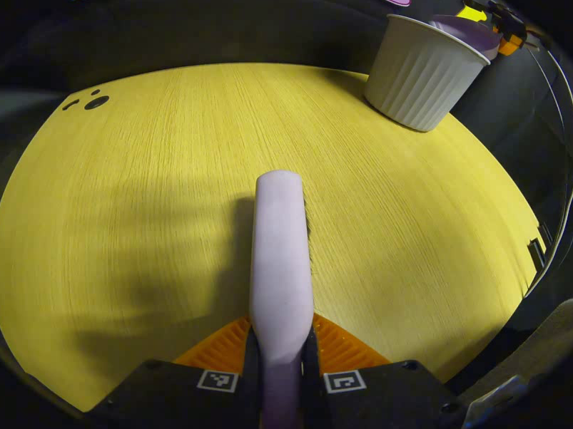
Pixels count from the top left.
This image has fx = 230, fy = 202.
larger camera distance the spot at (297, 100) or the spot at (456, 239) = the spot at (297, 100)
the spot at (150, 158) camera range = 221 mm
less depth (the spot at (412, 278) vs the spot at (109, 313)) = the spot at (109, 313)
the spot at (216, 268) camera distance = 178 mm
